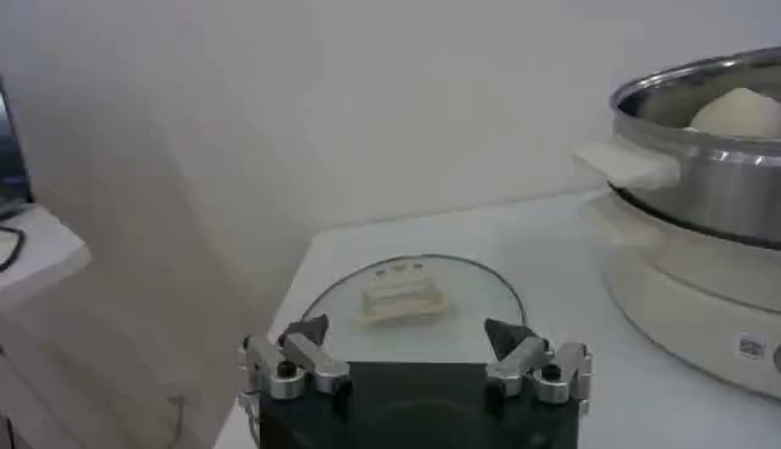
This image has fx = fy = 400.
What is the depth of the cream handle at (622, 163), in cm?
32.5
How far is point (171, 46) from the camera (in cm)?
65.5
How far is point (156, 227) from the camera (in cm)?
83.7
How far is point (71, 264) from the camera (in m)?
0.364
